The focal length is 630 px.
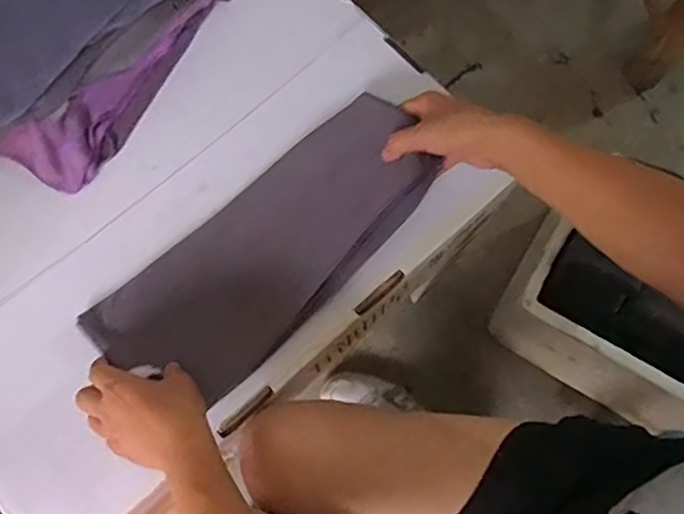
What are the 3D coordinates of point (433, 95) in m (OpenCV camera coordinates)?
(0.085, -0.150, 0.587)

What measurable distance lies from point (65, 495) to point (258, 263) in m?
0.272

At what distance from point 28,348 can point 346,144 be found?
1.152 ft

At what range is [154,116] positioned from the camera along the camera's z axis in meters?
0.683

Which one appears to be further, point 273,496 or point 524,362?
point 524,362

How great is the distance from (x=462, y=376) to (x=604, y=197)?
554 mm

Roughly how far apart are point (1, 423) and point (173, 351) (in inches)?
6.20

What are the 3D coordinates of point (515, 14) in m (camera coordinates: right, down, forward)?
(0.306, -0.427, 1.110)

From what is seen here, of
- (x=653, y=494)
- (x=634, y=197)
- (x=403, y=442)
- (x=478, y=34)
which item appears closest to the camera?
(x=653, y=494)

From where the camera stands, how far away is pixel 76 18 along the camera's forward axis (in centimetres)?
58.3

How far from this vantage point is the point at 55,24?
57.7 centimetres

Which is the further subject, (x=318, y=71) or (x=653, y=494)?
(x=318, y=71)

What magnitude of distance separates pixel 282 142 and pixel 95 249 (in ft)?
0.725

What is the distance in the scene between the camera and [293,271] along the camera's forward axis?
642 millimetres

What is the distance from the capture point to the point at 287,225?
636mm

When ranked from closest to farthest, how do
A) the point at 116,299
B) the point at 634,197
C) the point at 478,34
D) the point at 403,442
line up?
1. the point at 634,197
2. the point at 403,442
3. the point at 116,299
4. the point at 478,34

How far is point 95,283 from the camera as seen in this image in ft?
2.007

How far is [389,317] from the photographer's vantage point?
0.969 meters

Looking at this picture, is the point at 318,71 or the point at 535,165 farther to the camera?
the point at 318,71

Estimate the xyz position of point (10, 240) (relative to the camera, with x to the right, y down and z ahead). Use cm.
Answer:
(-33.3, -1.7, 63.2)

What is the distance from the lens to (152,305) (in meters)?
0.610

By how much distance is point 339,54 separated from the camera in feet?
2.277

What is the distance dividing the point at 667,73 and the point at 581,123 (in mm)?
167
